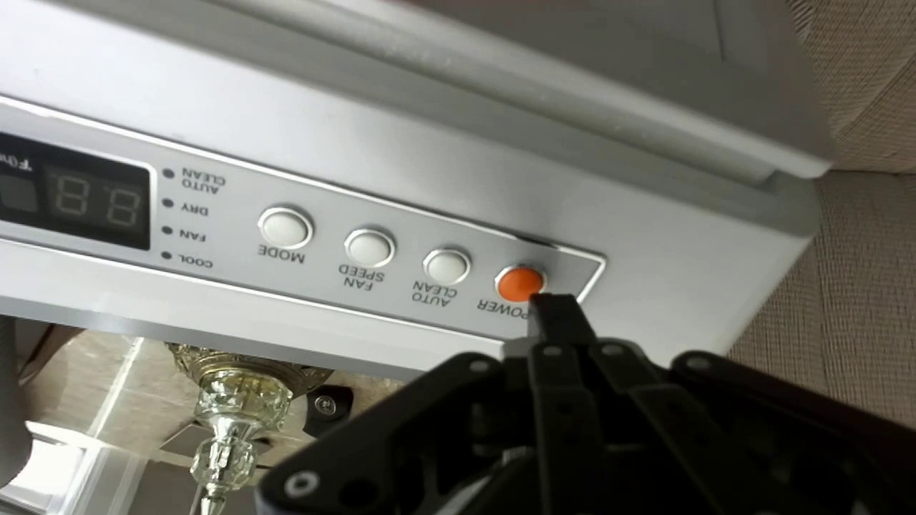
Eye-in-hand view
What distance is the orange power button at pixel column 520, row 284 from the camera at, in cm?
Looks like 17.6 centimeters.

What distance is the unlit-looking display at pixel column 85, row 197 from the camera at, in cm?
Looks like 14.6 centimeters.

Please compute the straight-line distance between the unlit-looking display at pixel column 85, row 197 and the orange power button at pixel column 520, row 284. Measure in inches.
About 5.1 inches apart.

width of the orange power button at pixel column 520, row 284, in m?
0.017 meters, roughly.

